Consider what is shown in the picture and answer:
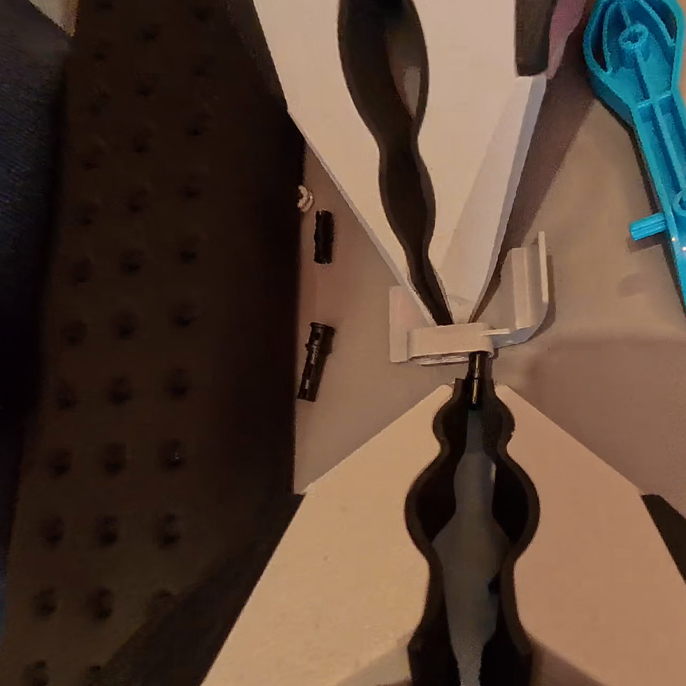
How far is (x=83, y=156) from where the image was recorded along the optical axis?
0.24 m

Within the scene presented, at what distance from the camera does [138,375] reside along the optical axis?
0.19 metres

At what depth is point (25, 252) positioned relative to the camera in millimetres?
228

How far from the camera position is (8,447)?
0.21 metres

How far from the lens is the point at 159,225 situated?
0.685ft

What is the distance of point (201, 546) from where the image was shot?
16.3 centimetres

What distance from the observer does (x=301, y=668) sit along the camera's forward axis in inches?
2.52

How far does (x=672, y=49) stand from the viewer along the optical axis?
14.4cm

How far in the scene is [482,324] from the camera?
0.479 feet
